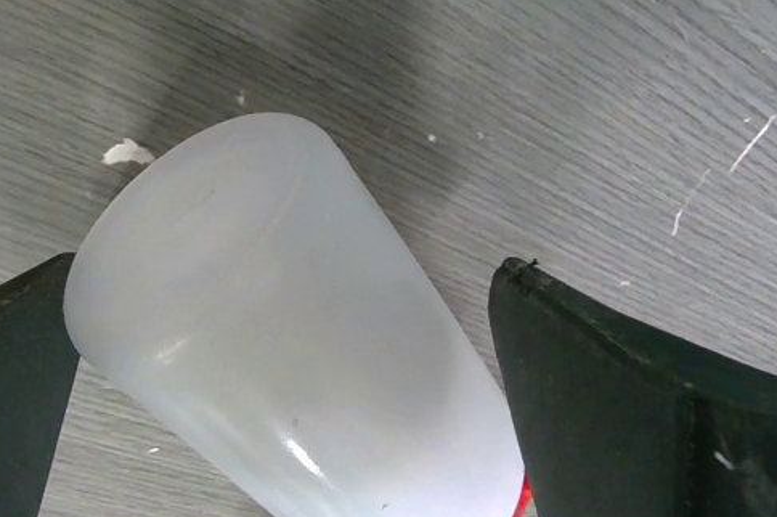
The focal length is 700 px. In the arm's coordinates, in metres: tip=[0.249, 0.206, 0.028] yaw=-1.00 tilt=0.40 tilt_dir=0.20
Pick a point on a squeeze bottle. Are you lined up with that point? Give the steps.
Squeeze bottle: pixel (268, 344)
Where the gripper would land: (284, 267)
Error right in the picture ≈ -0.007 m
Error up in the picture ≈ 0.003 m
Picture right, in the arm's axes = (cos(yaw), sin(yaw)) = (cos(-1.00), sin(-1.00)) = (0.540, -0.841)
Picture up, in the arm's axes = (-sin(yaw), cos(yaw)) = (0.841, 0.540)
Move = error right * picture right + error up * picture up = -0.007 * (0.540, -0.841) + 0.003 * (0.841, 0.540) = (-0.001, 0.008) m
Target = tip + move = (0.249, 0.206) + (-0.001, 0.008) = (0.248, 0.214) m
Distance to move = sqrt((-0.001)^2 + 0.008^2) = 0.008 m
Lined up (within 0.02 m)? 0.008 < 0.02, so yes
